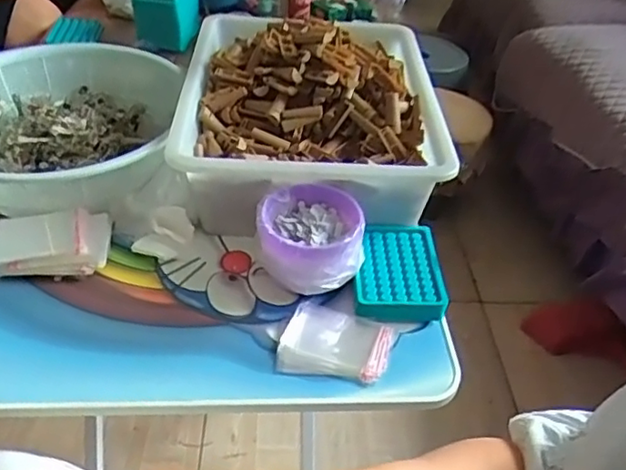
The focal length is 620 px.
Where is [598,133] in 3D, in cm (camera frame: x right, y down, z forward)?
(53.9, -19.2, 117.3)

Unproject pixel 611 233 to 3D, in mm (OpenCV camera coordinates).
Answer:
(512, -2, 1064)

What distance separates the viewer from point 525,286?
4.516 ft

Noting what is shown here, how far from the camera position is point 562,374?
3.973 feet

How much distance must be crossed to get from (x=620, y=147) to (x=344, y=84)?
638 mm

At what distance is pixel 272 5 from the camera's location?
4.368 feet

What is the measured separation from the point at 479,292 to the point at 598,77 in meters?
0.51

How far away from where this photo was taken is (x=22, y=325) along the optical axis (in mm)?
631

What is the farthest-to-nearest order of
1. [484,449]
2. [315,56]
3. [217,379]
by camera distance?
1. [315,56]
2. [217,379]
3. [484,449]

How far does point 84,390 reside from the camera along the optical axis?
580 millimetres

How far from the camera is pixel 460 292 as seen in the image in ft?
4.64

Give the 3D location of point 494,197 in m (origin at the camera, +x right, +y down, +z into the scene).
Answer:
(0.418, -0.087, 1.432)

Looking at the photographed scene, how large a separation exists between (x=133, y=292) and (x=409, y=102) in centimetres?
40.0

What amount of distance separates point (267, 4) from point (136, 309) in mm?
893

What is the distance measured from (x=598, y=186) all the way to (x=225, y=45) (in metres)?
0.73

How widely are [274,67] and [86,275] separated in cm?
34.0

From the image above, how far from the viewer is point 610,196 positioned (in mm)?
1107

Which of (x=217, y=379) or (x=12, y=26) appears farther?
(x=12, y=26)

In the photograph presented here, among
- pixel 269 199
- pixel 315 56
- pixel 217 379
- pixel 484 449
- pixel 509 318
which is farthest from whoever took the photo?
pixel 509 318

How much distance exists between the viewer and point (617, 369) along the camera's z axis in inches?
47.90

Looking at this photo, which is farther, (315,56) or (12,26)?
(12,26)

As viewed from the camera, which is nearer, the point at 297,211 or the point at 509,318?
the point at 297,211

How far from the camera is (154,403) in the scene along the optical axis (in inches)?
22.64
